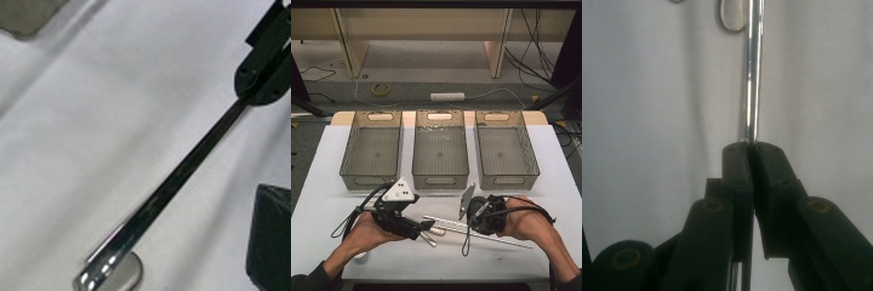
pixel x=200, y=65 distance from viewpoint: 30.7 cm
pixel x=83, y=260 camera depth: 20.1 cm
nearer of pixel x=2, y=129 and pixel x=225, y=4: Pixel x=2, y=129
